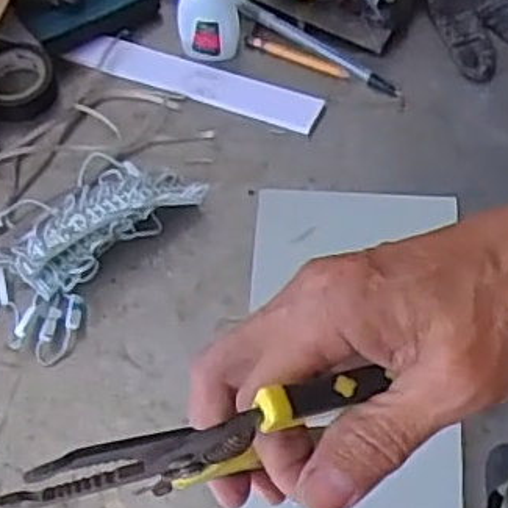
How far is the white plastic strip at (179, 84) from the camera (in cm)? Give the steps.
Edge pixels: (77, 48), (319, 119)
Real span: about 19.0 cm
Span in the image = sqrt((319 - 77)^2 + (119 - 48)^2) = 252 px
Focal length: about 870 px
Distance from the camera = focal length * real span / span in the image = 870 * 19.0 / 252 = 65.6 cm
